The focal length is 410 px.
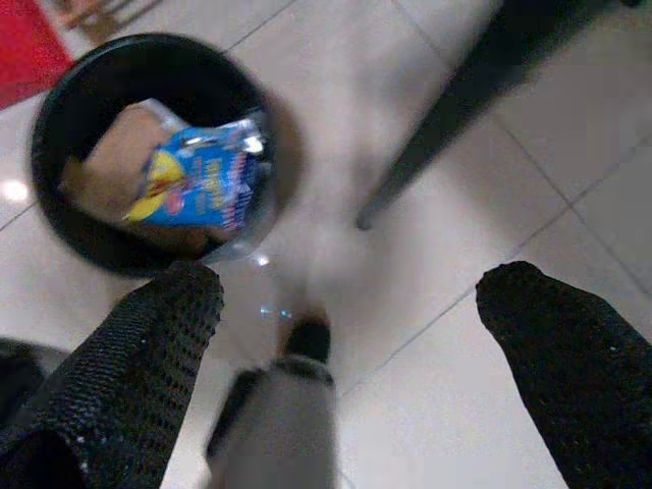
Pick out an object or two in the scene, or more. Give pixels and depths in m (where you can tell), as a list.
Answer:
- black table leg [458, 103]
- brown cardboard scrap [117, 153]: 0.522 m

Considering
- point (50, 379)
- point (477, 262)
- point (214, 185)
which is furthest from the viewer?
point (477, 262)

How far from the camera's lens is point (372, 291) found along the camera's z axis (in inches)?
24.56

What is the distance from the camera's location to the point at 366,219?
59.9cm

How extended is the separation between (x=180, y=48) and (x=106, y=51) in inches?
3.12

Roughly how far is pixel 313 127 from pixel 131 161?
265 mm

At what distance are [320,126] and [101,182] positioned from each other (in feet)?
1.04

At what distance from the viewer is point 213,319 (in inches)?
3.95

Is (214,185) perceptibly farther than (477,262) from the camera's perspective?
No

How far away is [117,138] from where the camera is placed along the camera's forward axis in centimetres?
52.0

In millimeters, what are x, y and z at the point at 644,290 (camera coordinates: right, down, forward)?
(492, 75, 625)

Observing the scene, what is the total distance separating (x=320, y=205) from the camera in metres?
0.63

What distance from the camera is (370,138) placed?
632 millimetres

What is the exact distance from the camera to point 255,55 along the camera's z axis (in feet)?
2.11

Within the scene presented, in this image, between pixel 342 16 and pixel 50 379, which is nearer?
pixel 50 379

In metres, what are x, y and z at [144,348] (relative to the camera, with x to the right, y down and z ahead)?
(-0.029, 0.017, 0.066)

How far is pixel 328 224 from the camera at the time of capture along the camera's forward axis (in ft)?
2.06

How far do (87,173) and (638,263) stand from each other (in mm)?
790
